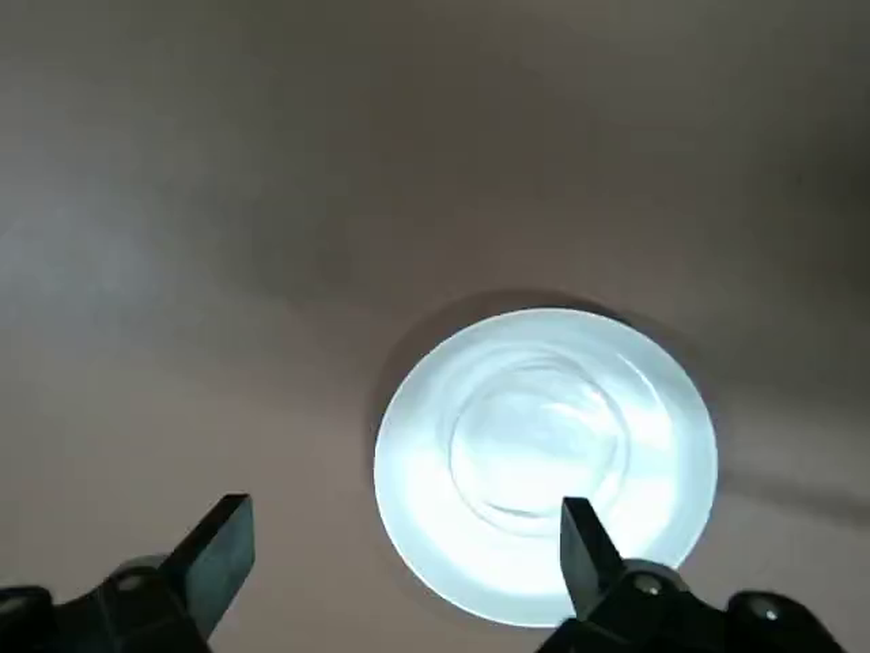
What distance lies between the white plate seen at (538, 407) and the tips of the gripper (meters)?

0.157

